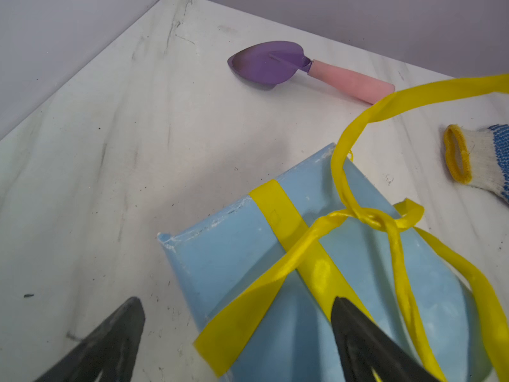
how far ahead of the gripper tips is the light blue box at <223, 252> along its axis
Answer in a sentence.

The light blue box at <223, 252> lies ahead of the gripper tips, along the gripper axis, by 0.028 meters.

